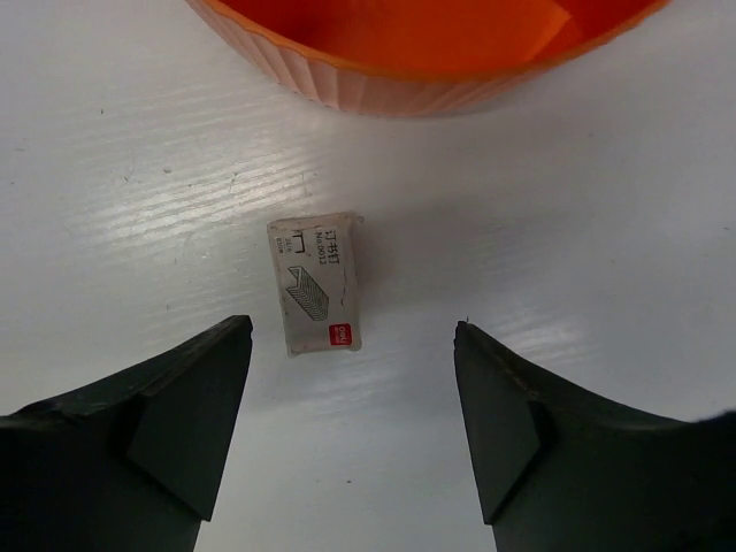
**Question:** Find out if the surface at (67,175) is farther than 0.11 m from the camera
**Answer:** Yes.

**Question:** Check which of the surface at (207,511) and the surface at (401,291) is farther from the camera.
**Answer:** The surface at (401,291).

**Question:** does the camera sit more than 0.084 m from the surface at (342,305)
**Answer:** Yes.

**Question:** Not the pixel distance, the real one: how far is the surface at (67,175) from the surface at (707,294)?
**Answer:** Around 0.273 m.

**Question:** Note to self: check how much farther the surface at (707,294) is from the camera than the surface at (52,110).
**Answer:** Around 0.031 m.

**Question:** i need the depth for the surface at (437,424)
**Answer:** Around 0.206 m.

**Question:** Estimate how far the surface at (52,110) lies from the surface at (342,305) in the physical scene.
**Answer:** Around 0.131 m.

